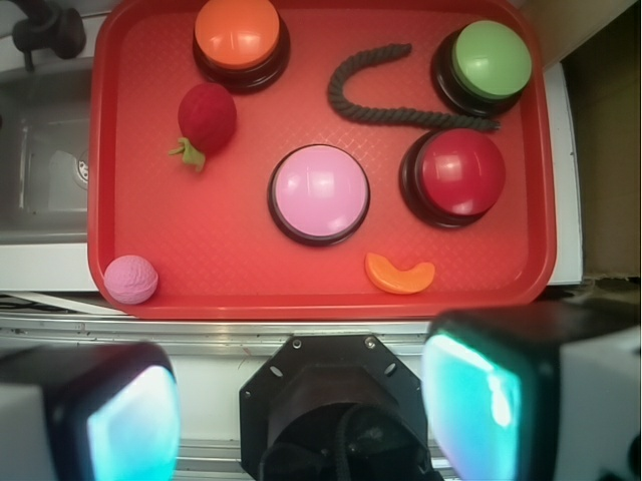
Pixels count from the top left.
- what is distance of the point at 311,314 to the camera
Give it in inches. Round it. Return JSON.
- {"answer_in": 11}
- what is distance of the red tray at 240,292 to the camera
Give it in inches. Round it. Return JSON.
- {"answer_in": 11}
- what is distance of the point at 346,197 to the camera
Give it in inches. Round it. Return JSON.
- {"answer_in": 11}
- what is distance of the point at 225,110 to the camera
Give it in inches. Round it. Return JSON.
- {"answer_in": 10}
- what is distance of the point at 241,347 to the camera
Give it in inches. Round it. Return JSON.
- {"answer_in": 11}
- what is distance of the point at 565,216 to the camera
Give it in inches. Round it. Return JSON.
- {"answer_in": 12}
